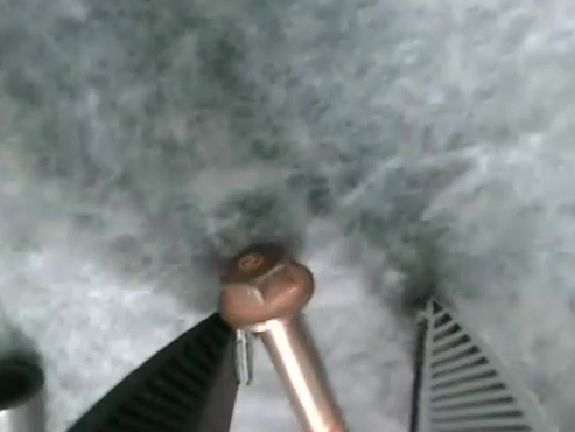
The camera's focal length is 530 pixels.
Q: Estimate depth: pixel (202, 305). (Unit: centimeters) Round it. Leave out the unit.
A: 12
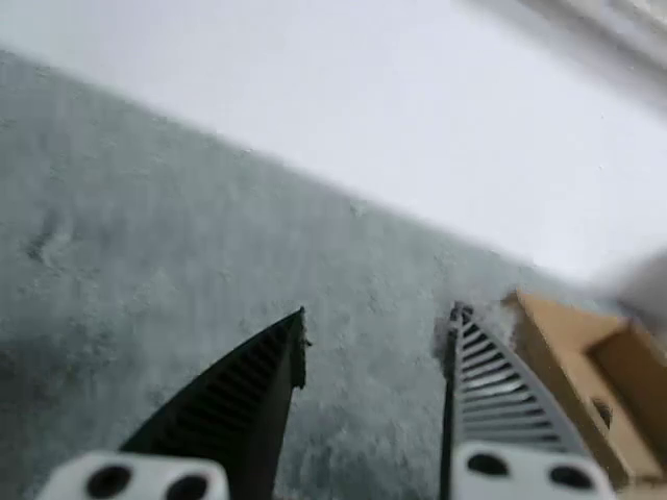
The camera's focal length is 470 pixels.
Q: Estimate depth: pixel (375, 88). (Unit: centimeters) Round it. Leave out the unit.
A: 42
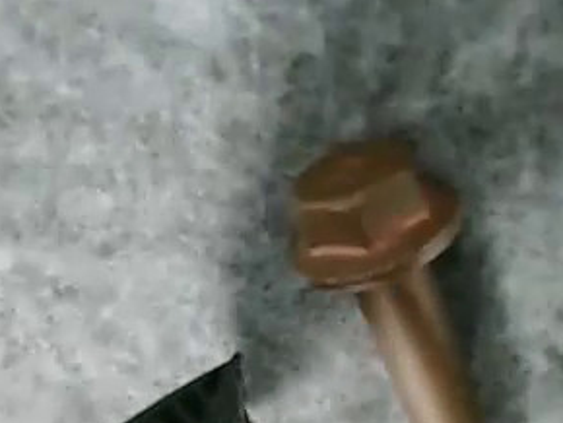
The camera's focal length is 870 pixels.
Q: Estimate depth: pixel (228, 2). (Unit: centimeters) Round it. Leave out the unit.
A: 10
